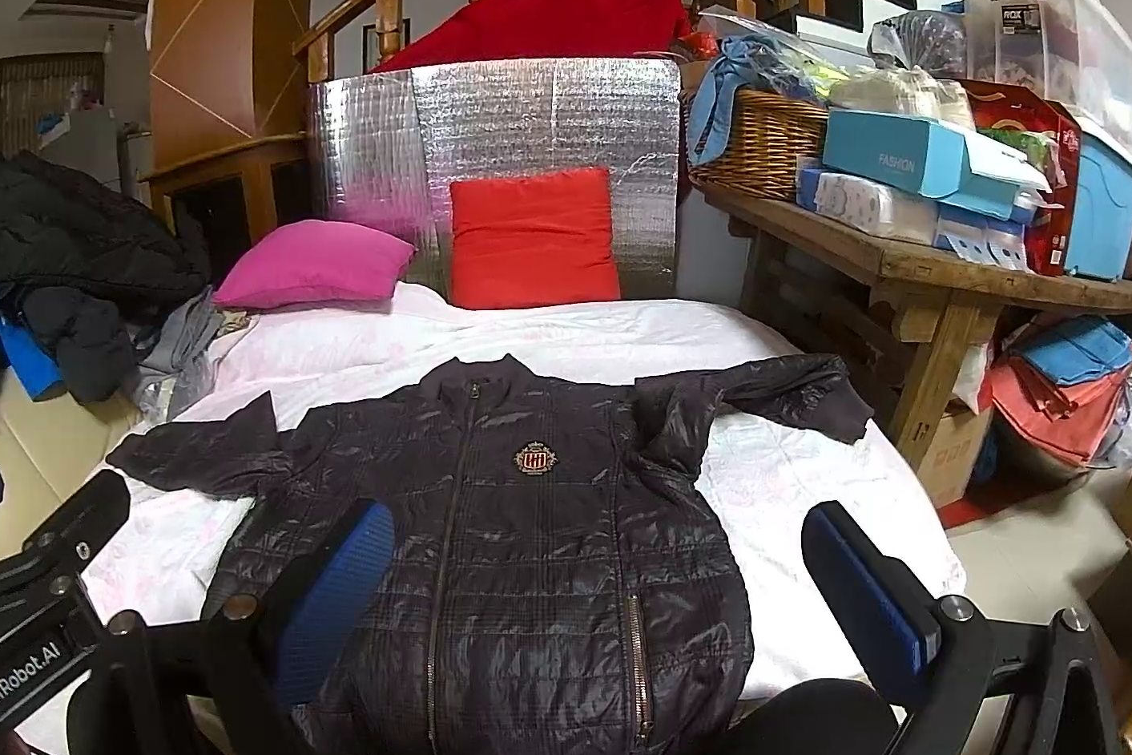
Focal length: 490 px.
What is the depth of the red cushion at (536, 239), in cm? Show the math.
Physical size ≈ 38.0 cm
Endpoints: (453, 247), (611, 233)
Apparent size = √((611 − 453)² + (247 − 233)²) = 159 px
Depth = focal length × physical size / apparent size = 490 × 38.0 / 159 = 117.1 cm
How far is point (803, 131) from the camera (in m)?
0.776
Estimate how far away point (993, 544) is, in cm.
81.4
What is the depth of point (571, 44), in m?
1.055
